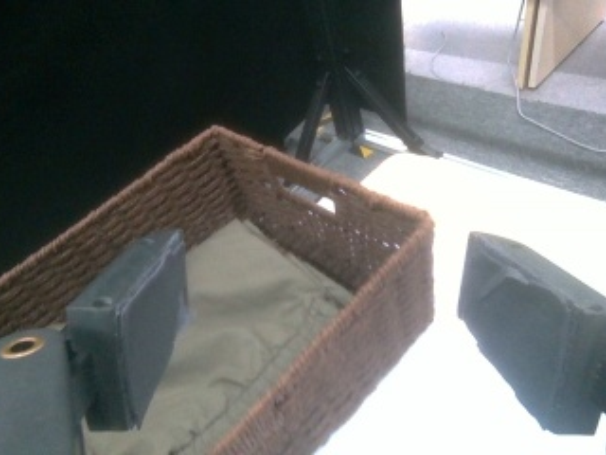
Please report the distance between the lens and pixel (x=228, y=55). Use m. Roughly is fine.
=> 1.17 meters
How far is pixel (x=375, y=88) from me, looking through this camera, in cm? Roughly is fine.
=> 140 centimeters
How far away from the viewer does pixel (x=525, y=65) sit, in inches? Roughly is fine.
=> 60 inches
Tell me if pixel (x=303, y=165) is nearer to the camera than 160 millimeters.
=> no
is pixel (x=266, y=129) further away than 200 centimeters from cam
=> no
